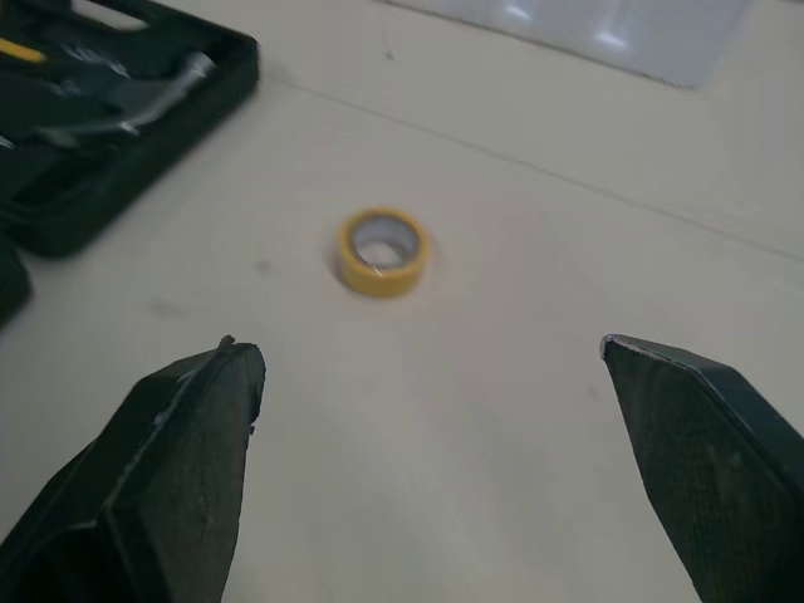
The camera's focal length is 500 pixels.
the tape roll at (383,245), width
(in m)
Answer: roughly 0.044 meters
